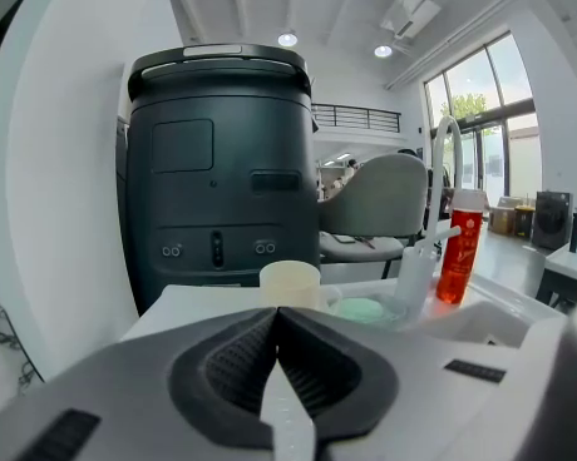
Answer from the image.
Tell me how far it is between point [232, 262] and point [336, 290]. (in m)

Looks like 0.244 metres.

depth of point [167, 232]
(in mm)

Roughly 394 millimetres.

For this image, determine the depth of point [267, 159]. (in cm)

Roughly 41.5 centimetres.

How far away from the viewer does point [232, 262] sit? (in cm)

It's about 43.6 centimetres away.

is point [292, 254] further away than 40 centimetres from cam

yes

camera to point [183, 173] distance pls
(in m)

Roughly 0.376 metres.

